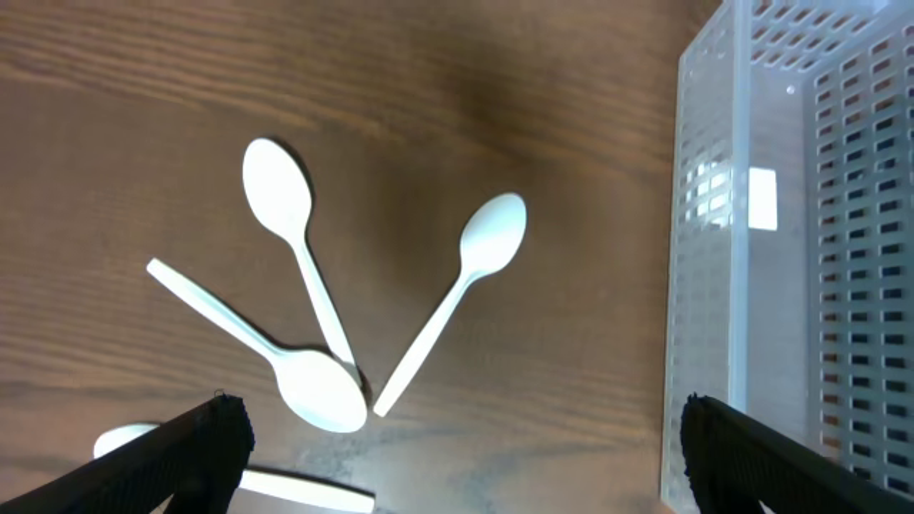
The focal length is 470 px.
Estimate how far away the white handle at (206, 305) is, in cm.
30.2
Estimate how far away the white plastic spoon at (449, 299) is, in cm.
30.8
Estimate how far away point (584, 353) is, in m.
0.309
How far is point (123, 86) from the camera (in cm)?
30.7
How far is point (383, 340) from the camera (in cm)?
29.8
